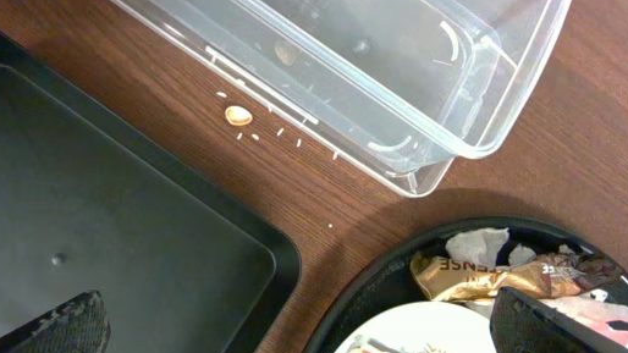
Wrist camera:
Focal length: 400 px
Pointing the fingers straight at the plate at (417, 326) calls for a shift of 82 mm to the right and 153 mm down.
Measured at the fingertips, my distance to the gold wrapper at (558, 275) is 268 mm.
In the photo, the shallow black tray at (381, 290) is found to the right of the gripper.
The forward offset of the shallow black tray at (381, 290) from the gripper's fingertips along the gripper's axis is 158 mm.
